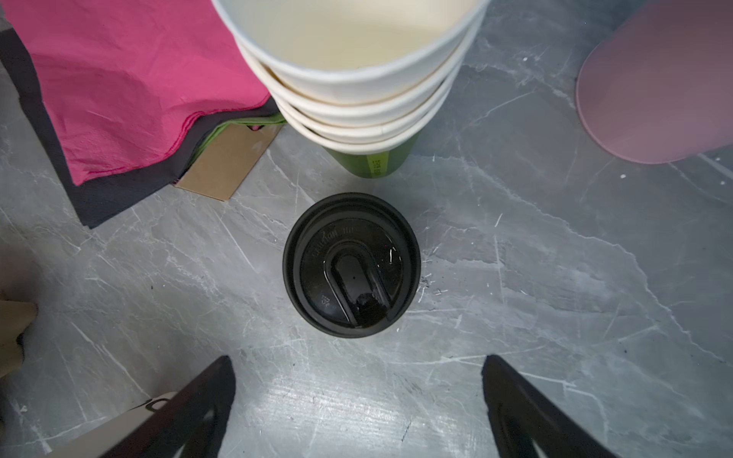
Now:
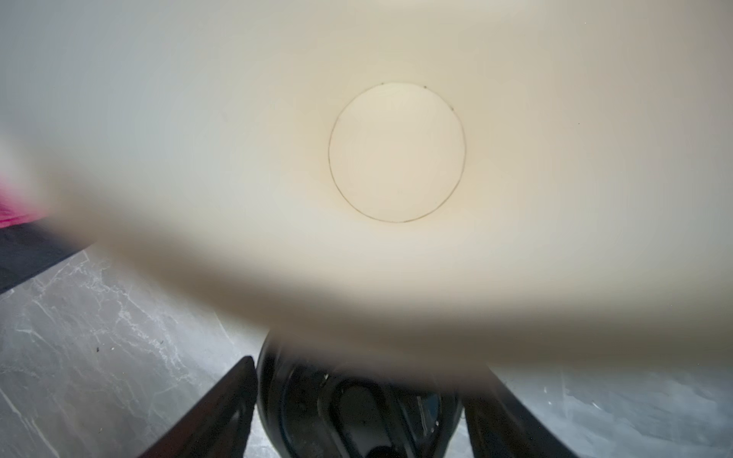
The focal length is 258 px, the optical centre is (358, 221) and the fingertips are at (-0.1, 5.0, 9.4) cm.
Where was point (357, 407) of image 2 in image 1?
[351, 277]
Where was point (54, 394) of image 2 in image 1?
[119, 324]
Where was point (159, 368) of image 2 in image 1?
[202, 296]
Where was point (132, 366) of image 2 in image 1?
[180, 297]
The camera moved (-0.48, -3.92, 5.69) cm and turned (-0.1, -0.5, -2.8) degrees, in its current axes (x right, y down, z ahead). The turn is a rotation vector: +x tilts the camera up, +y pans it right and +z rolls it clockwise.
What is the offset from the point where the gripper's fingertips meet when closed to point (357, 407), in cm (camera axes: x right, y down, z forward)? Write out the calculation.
In image 1: (351, 277)
Lens distortion: small
With the camera's turn undone = (351, 277) rotated by (0.1, 0.5, 2.8) degrees = (351, 276)
Shift in y = 276 - 407 = -131 px
Pixels from centre = 276 - 221 = 55 px
Depth = (focal length · move down - pixels from centre · move ahead) / shift = (258 · (-3.92) - 55 · 5.69) / (-131) = (-1011.36 - 312.95) / (-131) = -1324.31 / (-131) = 10.1 cm
Right of the camera ≈ 0.0 cm
Down from the camera ≈ 6.8 cm
From the fingertips = (right, down, depth) - fingertips = (0.0, 6.8, 10.1) - (-0.1, 5.0, 9.4) = (0.1, 1.8, 0.7) cm
Would closing now pinch that exact spot? no
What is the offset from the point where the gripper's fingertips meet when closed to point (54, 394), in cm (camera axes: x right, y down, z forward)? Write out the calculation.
In image 1: (119, 324)
Lens distortion: small
With the camera's turn undone = (119, 324) rotated by (0.1, 0.5, 2.8) degrees = (119, 311)
Shift in y = 311 - 394 = -83 px
Pixels from centre = 311 - 221 = 90 px
Depth = (focal length · move down - pixels from centre · move ahead) / shift = (258 · (-3.92) - 90 · 5.69) / (-83) = (-1011.36 - 512.1) / (-83) = -1523.46 / (-83) = 18.4 cm
Right of the camera ≈ -21.7 cm
Down from the camera ≈ 11.6 cm
From the fingertips = (right, down, depth) - fingertips = (-21.7, 11.6, 18.4) - (-0.1, 5.0, 9.4) = (-21.6, 6.6, 9.0) cm
Would closing now pinch that exact spot? no
